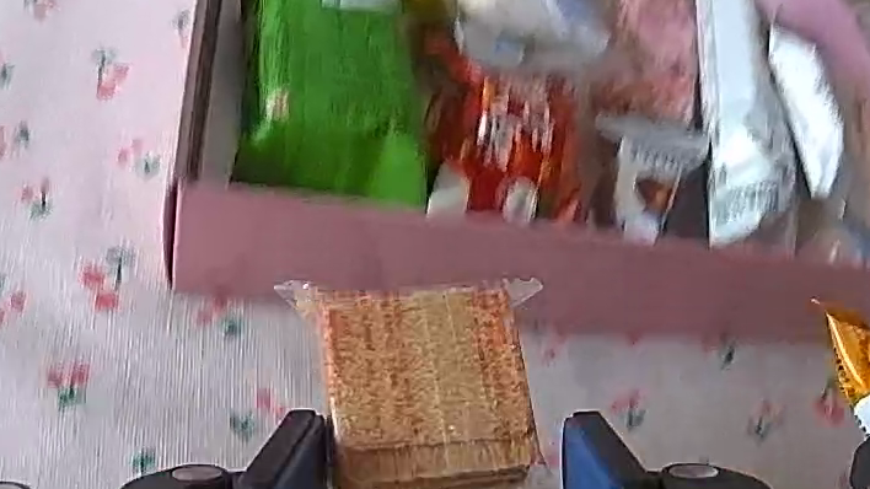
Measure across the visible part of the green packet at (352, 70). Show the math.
Physical size ≈ 4.3 cm
Opposite edges: (249, 67), (413, 73)
Size in pixels = √((413 − 249)² + (73 − 67)²) = 164 px
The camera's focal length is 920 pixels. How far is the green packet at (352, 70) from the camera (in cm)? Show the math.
Distance from the camera = focal length × physical size ÷ size in pixels = 920 × 4.3 ÷ 164 = 24.1 cm
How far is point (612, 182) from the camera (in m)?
0.275
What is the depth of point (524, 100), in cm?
25.5
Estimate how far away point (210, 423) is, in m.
0.212
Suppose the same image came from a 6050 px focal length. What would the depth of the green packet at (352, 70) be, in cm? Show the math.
Distance from the camera = focal length × physical size ÷ size in pixels = 6050 × 4.3 ÷ 164 = 158.6 cm
